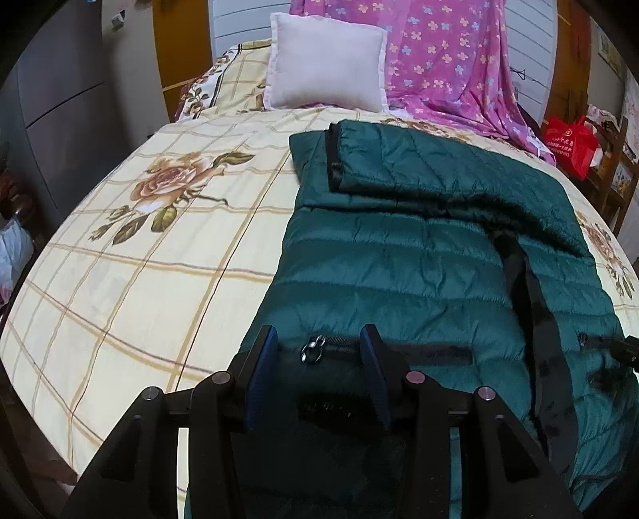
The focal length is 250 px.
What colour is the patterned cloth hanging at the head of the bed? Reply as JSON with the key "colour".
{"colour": "pink"}
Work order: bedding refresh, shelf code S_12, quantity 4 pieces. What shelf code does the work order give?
Shelf code S_12
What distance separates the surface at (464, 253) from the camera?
About 19.7 cm
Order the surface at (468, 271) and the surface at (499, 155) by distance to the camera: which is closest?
The surface at (468, 271)
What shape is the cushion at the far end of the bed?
The cushion is roughly square.
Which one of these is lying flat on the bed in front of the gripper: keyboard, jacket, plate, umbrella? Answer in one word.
Jacket
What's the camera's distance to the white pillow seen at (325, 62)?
About 56.7 cm
